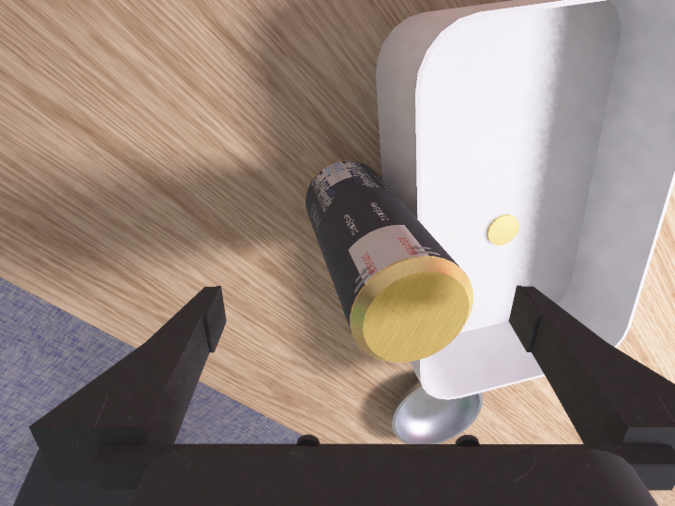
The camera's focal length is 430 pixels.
Between the bowl at (432, 416) and pixel (472, 76), the one that lies farther from the camera is the bowl at (432, 416).
In this image, the depth of the can at (385, 266) is roughly 16.3 centimeters.
Of pixel (115, 169) and the coin at (502, 230), the lower depth value goes to pixel (115, 169).
In camera coordinates, the bin at (535, 156) has a depth of 29.8 centimeters.
Between pixel (583, 45) and pixel (368, 353), the one more in the foreground is pixel (368, 353).
In the real scene, the bin at (535, 156) and the can at (385, 266) are separated by 19.5 centimeters, point to point.
